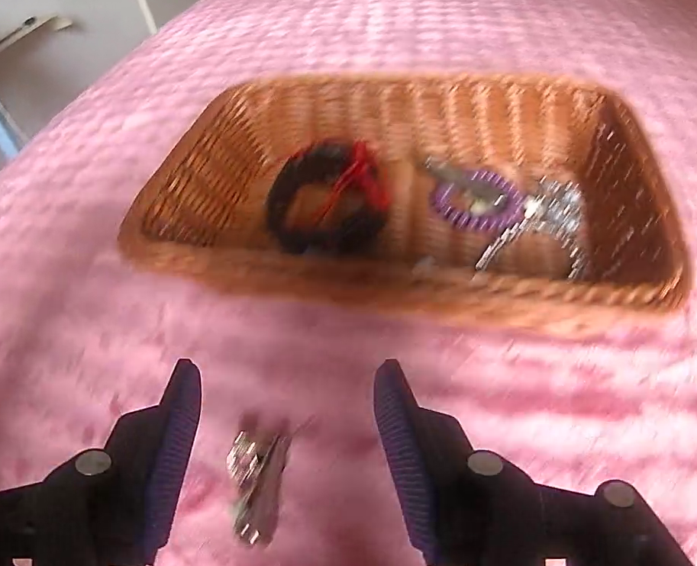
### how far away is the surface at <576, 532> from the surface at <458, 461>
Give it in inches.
1.1 in

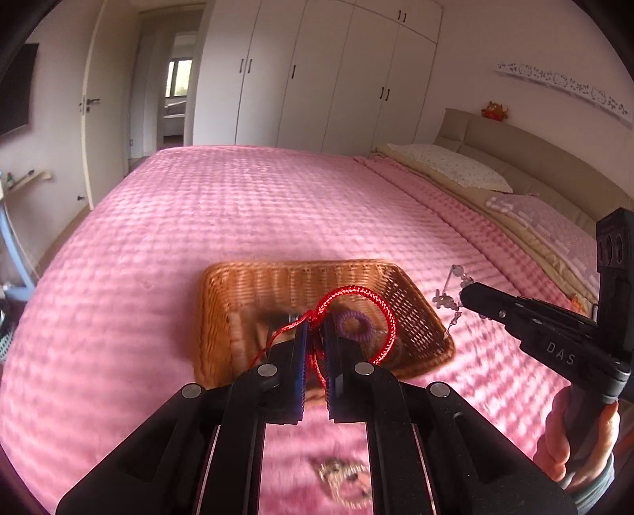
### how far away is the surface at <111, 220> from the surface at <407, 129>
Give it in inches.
98.2 in

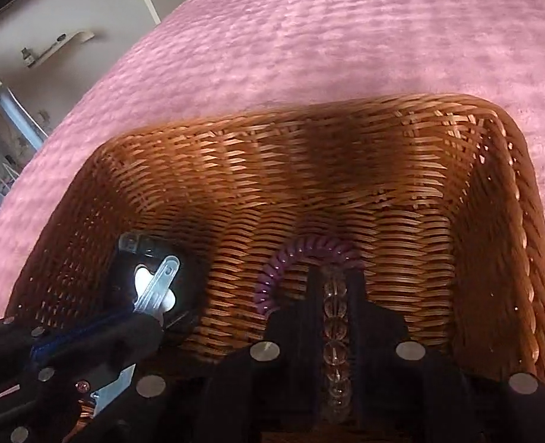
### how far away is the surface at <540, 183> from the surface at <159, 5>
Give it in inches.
91.3 in

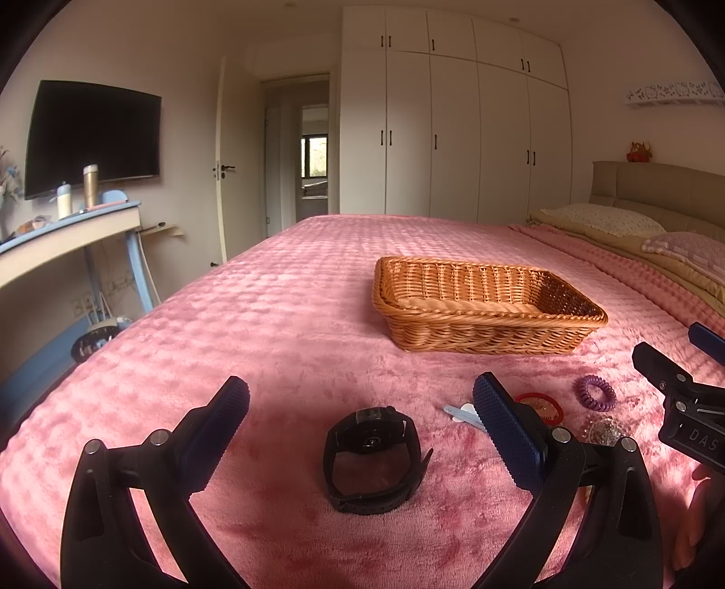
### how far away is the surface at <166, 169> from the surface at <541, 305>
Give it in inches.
80.5 in

